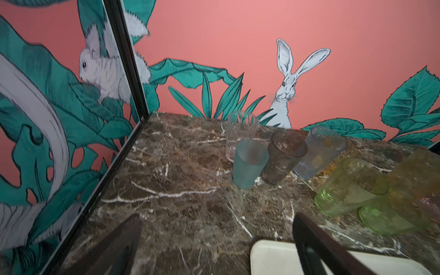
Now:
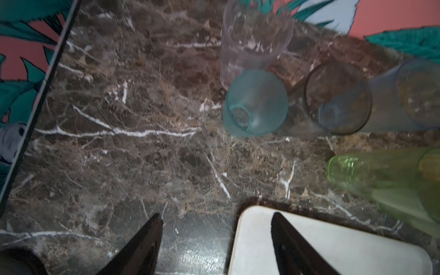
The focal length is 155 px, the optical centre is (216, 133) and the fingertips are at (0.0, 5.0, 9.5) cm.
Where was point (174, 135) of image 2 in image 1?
[202, 193]
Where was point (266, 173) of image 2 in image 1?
[274, 212]
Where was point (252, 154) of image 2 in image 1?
[259, 200]
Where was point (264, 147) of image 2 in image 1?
[266, 194]
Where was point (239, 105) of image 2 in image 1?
[241, 160]
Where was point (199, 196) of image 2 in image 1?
[227, 238]
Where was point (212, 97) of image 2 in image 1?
[223, 166]
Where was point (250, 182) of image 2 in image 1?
[264, 222]
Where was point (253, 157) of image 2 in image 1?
[260, 202]
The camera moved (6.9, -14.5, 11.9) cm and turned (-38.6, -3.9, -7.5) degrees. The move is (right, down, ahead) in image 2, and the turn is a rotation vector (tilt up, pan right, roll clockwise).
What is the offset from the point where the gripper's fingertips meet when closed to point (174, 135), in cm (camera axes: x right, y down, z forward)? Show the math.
Match in image 1: (202, 193)
Lens distortion: small, but non-square pixels can throw off triangulation
Depth by eye ≈ 29.1 cm
Right of the camera ≈ -7.7 cm
Down from the camera ≈ 0.4 cm
Offset = (right, down, depth) − fingertips = (-7.7, 0.4, 29.1) − (0.0, 5.0, 9.5) = (-7.7, -4.6, 19.6) cm
Between the fingers? no
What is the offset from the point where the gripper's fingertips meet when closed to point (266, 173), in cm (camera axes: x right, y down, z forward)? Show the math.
Match in image 1: (274, 212)
Lens distortion: small
Without the rotation = (274, 212) rotated by (38.6, 3.9, 7.5) degrees = (276, 109)
Shift in y = 109 − 173 = -64 px
Pixels from centre = 109 − 133 = -24 px
Depth = (focal length × move down − pixels from centre × move ahead) ÷ shift = (155 × (-14.5) − (-24) × 11.9) ÷ (-64) = (-2247.5 − (-285.6)) ÷ (-64) = -1961.9 ÷ (-64) = 30.7 cm
Right of the camera ≈ 10.1 cm
Down from the camera ≈ 7.4 cm
Offset = (right, down, depth) − fingertips = (10.1, 7.4, 30.7) − (0.0, 5.0, 9.5) = (10.1, 2.4, 21.2) cm
Between the fingers? no
